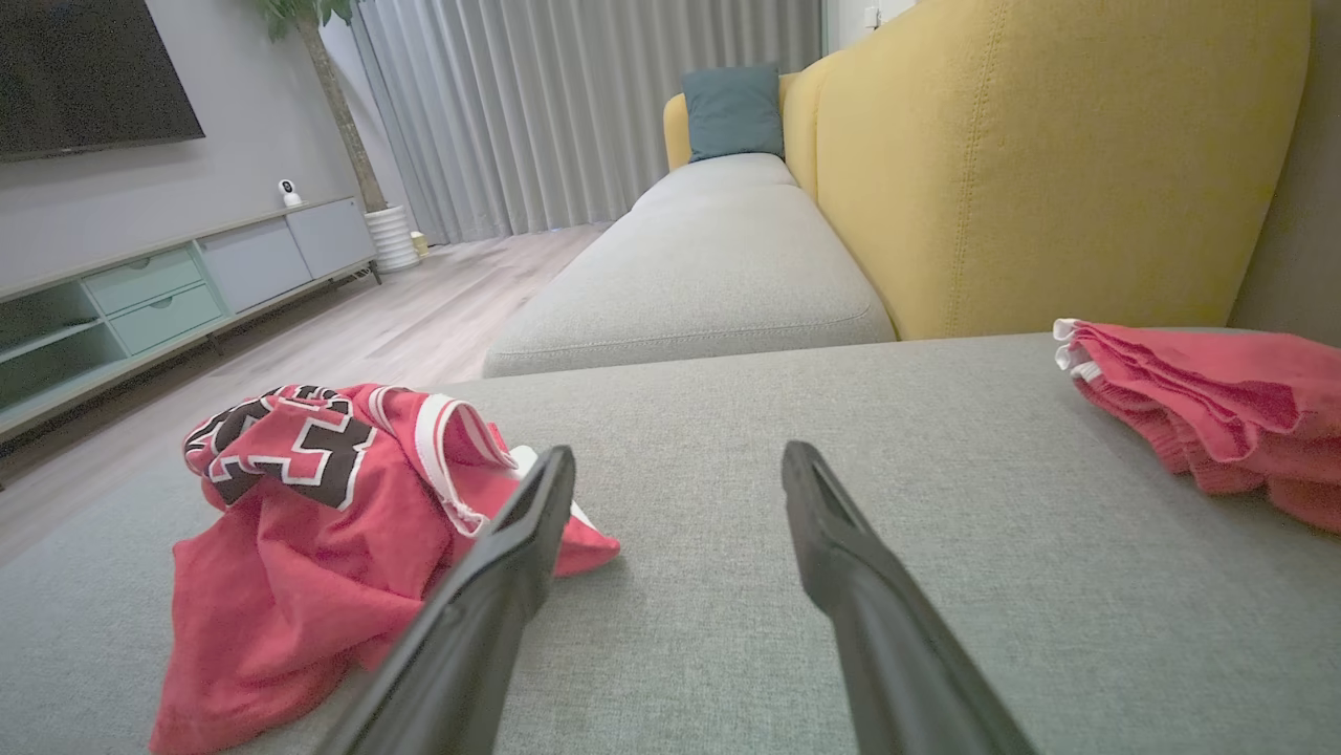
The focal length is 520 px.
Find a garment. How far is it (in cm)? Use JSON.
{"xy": [314, 504], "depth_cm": 22.5}
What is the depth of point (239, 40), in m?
2.49
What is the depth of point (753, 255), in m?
0.79
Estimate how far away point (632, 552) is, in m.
0.26
